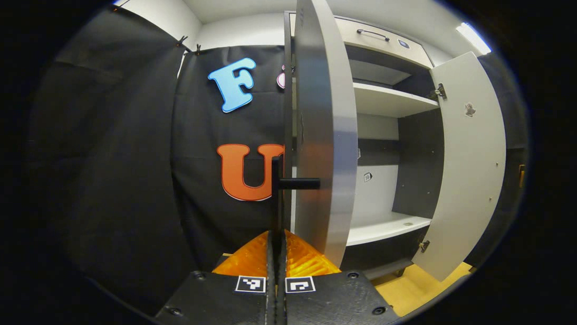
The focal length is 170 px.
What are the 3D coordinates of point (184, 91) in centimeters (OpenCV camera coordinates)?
(-51.9, -40.8, 66.3)

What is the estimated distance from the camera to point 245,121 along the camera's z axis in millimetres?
733

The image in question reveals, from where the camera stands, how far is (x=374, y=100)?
0.406m

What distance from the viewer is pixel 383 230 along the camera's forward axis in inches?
16.28

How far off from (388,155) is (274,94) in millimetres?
592

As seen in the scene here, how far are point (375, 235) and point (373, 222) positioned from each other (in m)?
0.153

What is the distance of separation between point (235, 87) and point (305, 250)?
2.685 ft

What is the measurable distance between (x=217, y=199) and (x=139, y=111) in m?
0.584

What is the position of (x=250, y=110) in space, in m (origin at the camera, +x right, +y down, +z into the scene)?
(-0.173, -0.274, 0.733)

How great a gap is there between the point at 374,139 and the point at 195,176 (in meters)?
0.793

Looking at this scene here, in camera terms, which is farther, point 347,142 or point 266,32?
point 266,32

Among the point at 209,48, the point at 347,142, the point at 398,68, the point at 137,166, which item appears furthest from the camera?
the point at 209,48

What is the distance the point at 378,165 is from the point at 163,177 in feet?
3.025

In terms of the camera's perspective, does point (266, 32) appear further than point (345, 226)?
Yes

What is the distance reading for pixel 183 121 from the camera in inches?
26.59

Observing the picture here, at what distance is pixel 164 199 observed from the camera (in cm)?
60.6

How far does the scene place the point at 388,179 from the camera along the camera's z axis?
1.960 ft

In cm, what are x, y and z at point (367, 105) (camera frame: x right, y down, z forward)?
(24.9, -20.0, 46.1)

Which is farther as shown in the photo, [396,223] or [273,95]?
[273,95]

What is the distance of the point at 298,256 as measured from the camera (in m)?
0.099

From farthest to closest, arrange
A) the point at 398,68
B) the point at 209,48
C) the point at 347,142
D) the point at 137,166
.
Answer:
the point at 209,48
the point at 137,166
the point at 398,68
the point at 347,142

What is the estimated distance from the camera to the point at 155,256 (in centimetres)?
46.9

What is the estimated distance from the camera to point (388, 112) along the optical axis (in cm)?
51.7
